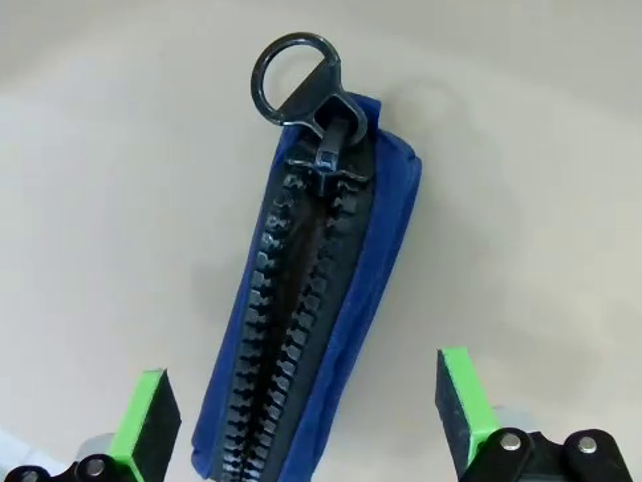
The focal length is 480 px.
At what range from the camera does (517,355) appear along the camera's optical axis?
0.922 feet

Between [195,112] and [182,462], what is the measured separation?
0.857ft

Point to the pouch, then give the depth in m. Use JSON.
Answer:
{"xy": [311, 335], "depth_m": 0.191}

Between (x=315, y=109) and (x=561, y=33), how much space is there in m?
0.161

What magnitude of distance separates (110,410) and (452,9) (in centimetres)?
36.8

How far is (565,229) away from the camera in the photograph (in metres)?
0.260

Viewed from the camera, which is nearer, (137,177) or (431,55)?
(431,55)

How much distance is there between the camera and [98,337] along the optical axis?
0.322 meters

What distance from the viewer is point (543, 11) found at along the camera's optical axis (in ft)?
0.763

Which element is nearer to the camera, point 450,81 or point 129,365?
point 450,81

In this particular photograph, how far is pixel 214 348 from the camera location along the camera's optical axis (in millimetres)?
309

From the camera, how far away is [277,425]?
204 millimetres

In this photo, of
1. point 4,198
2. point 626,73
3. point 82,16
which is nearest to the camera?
point 626,73

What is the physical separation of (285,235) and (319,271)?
1.9 centimetres

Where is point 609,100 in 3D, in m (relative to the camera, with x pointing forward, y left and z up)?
(0.238, -0.170, 0.081)

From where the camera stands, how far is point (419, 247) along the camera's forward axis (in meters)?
0.275

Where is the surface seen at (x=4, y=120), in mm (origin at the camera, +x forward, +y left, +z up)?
(295, 234, 90)

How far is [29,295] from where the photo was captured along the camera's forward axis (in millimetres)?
324
